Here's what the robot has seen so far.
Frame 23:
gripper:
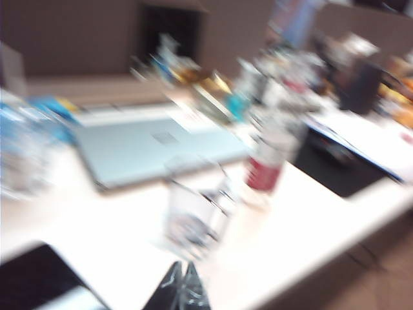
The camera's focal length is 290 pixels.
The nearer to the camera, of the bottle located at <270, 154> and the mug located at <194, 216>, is the mug.
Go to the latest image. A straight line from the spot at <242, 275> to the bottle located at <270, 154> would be 17 cm long.
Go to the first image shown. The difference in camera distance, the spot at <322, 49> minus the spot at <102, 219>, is 76 cm.
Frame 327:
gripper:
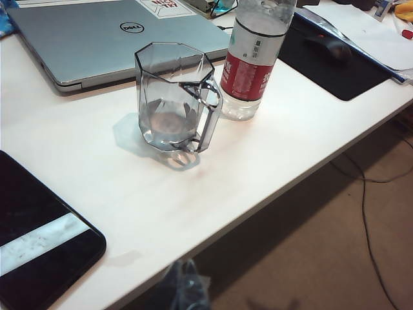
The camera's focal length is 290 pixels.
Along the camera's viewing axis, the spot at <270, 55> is 36 cm out.
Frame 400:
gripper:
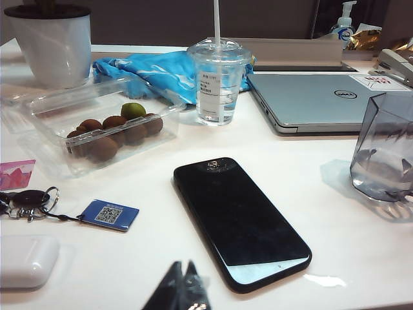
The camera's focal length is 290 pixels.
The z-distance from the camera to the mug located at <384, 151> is 30 cm.
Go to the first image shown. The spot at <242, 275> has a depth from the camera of 37 cm.
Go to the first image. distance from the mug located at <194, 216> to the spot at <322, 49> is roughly 105 cm
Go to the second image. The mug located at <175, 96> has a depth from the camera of 28 cm.
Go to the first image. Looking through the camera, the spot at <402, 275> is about 150 cm away.
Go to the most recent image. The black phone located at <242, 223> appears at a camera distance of 28 cm.
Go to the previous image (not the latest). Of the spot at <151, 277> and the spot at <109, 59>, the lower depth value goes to the spot at <151, 277>.
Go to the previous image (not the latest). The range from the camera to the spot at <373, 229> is 135 cm.
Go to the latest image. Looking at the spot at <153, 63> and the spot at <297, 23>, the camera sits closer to the spot at <153, 63>.
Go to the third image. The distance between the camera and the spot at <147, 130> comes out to 37 cm.
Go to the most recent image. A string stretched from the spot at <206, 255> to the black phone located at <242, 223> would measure 5 cm.
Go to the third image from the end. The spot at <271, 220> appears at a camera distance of 48 cm.
